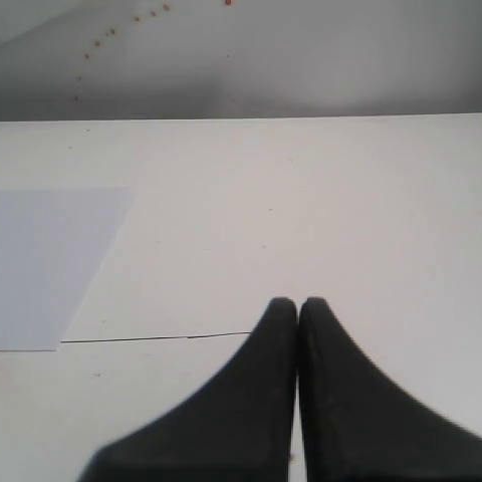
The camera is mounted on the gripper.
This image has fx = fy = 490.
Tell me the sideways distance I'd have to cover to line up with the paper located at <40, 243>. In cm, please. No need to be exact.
My estimate is 22 cm left.
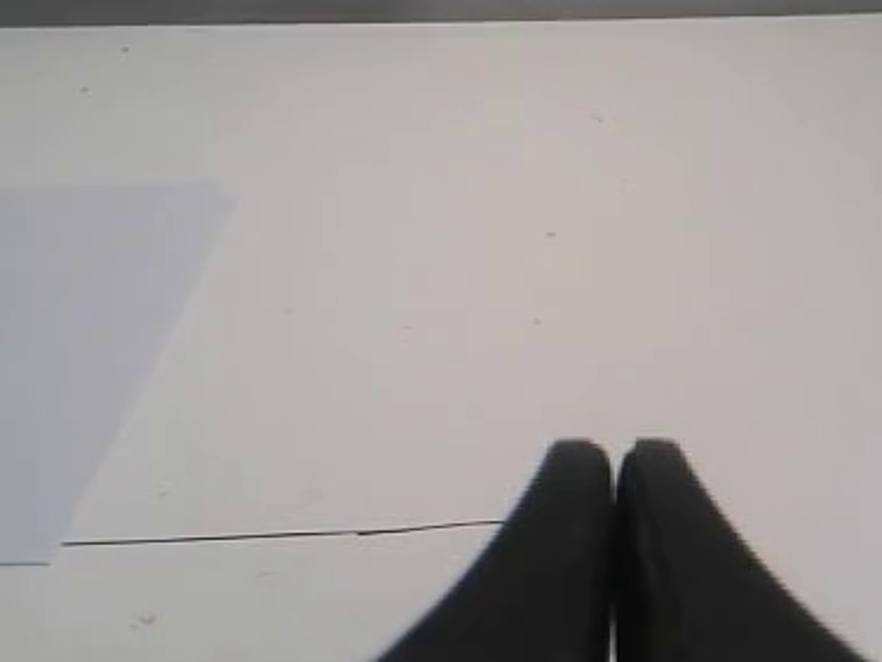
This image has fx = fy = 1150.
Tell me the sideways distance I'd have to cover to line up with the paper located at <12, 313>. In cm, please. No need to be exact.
My estimate is 22 cm left.
